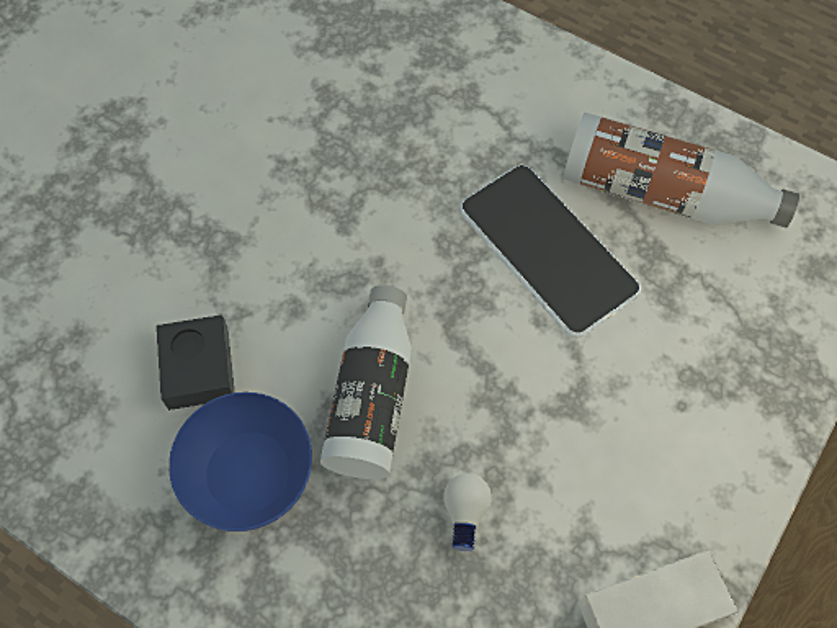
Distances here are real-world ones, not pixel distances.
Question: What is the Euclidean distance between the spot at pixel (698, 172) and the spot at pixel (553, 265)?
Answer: ~13.9 centimetres

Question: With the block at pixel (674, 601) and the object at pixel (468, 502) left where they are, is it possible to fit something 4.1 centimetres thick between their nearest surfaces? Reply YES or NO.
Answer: YES

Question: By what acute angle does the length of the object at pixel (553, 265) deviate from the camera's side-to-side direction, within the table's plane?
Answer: ~54 deg

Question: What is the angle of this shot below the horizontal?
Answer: ~64 deg

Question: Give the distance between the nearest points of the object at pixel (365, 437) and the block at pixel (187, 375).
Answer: ~8.0 centimetres

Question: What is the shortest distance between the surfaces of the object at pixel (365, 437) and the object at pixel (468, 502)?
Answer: ~4.3 centimetres

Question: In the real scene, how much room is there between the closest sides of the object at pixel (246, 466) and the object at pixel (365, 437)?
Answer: ~0.6 centimetres

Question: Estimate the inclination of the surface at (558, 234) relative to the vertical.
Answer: ~90 deg

